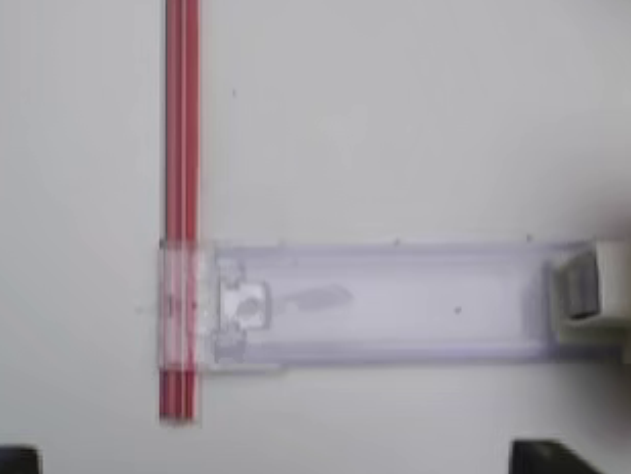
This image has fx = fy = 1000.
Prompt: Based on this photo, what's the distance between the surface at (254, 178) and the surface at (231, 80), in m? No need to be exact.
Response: Approx. 0.03 metres.

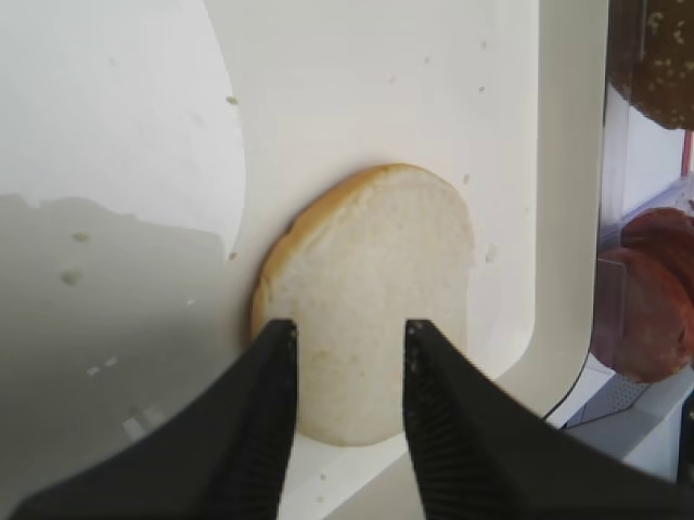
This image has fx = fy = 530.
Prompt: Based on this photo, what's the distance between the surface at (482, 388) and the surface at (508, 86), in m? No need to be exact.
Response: Approx. 0.15 metres.

